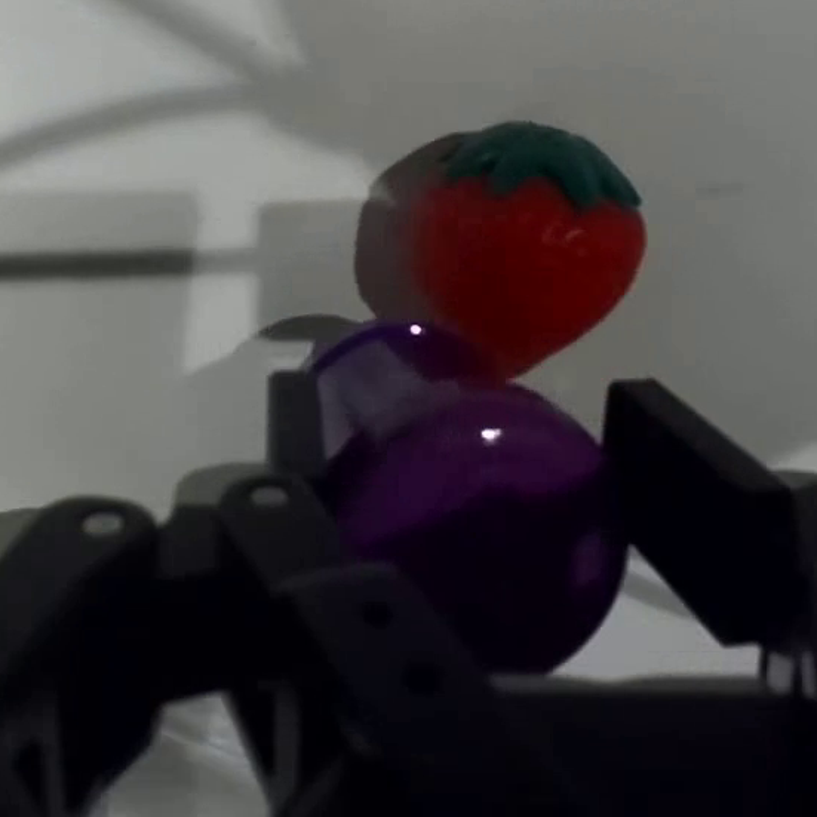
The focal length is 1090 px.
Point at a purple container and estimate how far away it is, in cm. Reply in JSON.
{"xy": [469, 473], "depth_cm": 14.2}
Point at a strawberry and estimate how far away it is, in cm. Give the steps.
Location: (528, 226)
Edges: (442, 170), (609, 312)
Apparent size = √((609 − 442)² + (312 − 170)²) = 219 px
Actual size ≈ 4.1 cm
Depth = focal length × actual size ÷ apparent size = 1090 × 4.1 ÷ 219 = 20.4 cm
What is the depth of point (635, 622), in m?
0.275
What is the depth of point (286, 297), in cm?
23.7
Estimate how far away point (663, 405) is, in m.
0.152
